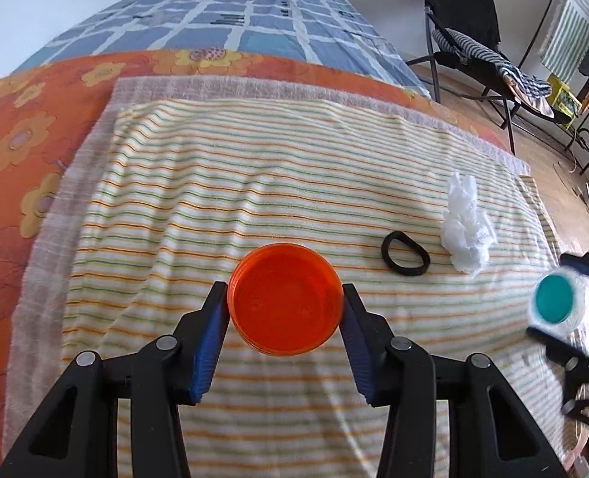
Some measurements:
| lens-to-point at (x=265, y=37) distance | 465 millimeters |
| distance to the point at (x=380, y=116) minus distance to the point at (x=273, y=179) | 84 millimeters |
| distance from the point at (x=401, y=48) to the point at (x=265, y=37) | 1387 millimeters |
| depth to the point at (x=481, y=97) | 1203 millimeters |
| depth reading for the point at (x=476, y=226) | 195 millimeters |
